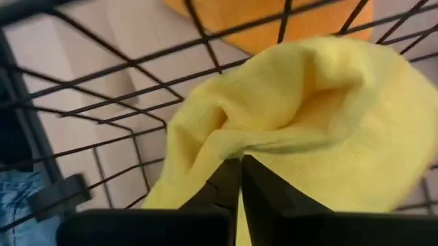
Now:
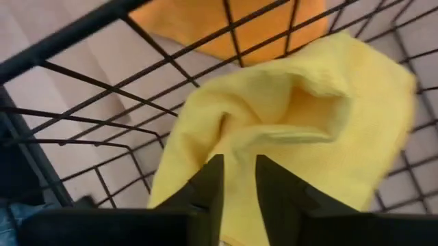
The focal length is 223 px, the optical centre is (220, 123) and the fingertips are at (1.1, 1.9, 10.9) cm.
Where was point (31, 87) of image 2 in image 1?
[38, 46]
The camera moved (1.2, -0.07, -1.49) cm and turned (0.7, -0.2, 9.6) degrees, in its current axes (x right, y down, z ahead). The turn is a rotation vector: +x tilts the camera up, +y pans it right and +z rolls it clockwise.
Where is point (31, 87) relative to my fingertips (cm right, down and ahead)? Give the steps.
Same point in image 1: (38, 46)
Lens distortion: small
Without the rotation = (38, 46) rotated by (-0.7, 0.2, -9.6) degrees = (30, 80)
Disparity in y = 80 - 87 = -7 px, too small to triangulate
Depth ≈ 20.4 cm
Right of the camera = (x - centre x) * depth / focal length = (31 - 220) * 20.4 / 223 = -17.3 cm
Down from the camera = (y - centre y) * depth / focal length = (87 - 123) * 20.4 / 223 = -3.3 cm
Offset = (right, down, depth) - fingertips = (-17.3, -3.3, 20.4) - (1.1, 1.9, 10.9) = (-18.4, -5.2, 9.5) cm
Between the fingers? no
